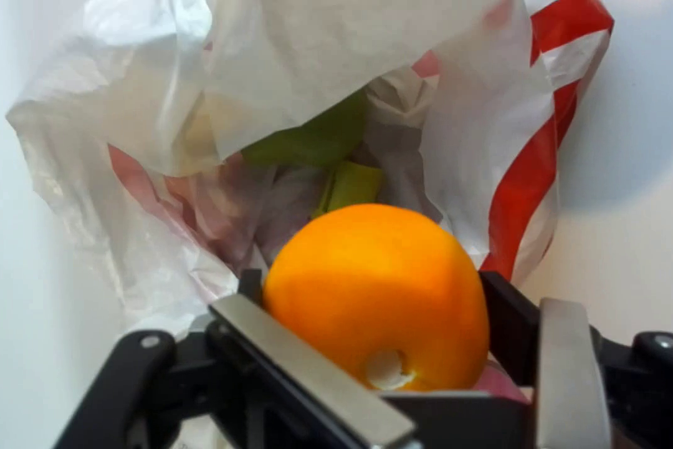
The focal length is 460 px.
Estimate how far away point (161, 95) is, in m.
0.253
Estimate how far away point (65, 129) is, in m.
0.309
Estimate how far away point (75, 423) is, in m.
0.083
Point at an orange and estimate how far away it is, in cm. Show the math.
Location: (375, 294)
Edges: (300, 230), (482, 366)
Apparent size = sqrt((482 - 300)^2 + (366 - 230)^2) = 227 px
Actual size: about 6.9 cm
Distance from the camera = focal length * actual size / apparent size = 460 * 6.9 / 227 = 14.0 cm
